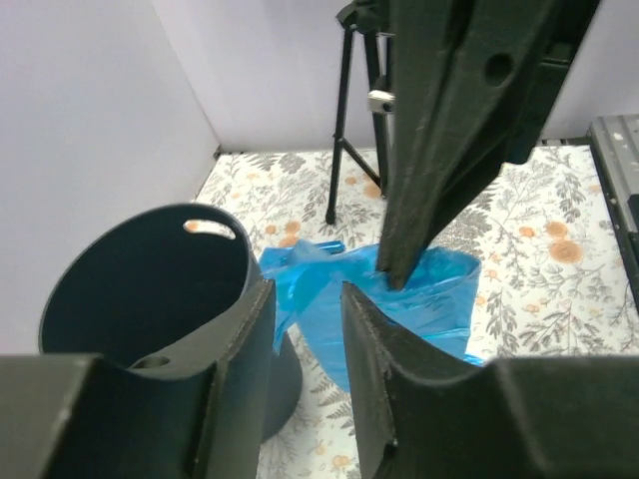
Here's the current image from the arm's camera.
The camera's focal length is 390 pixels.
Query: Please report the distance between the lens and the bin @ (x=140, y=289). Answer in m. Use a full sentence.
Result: In this image, the depth of the bin @ (x=140, y=289) is roughly 0.436 metres.
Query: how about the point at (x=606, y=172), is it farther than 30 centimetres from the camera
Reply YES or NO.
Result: YES
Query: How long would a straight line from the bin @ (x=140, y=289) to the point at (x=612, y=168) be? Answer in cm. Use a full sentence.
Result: Taking depth into account, the bin @ (x=140, y=289) and the point at (x=612, y=168) are 71.0 centimetres apart.
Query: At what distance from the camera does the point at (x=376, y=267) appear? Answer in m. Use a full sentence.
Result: Relative to the camera, the point at (x=376, y=267) sits at a depth of 0.151 metres.
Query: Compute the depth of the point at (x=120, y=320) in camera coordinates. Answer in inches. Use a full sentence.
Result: The point at (x=120, y=320) lies at roughly 16.5 inches from the camera.
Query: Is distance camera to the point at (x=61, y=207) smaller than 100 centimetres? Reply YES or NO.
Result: YES
